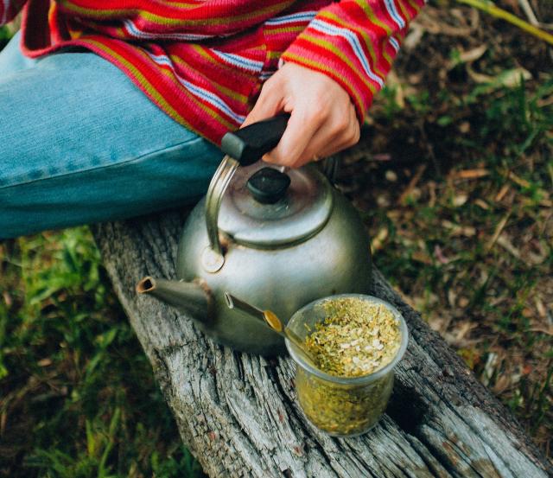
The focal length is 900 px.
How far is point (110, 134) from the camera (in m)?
0.832
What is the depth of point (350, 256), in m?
0.781
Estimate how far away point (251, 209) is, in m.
0.750
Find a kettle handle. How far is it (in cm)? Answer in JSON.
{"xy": [237, 156], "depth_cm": 68.3}
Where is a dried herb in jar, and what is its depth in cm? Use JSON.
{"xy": [350, 356], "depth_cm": 71.7}
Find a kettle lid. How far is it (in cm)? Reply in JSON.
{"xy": [275, 206], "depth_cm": 75.0}
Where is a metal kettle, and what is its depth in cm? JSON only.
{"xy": [263, 245], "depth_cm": 74.1}
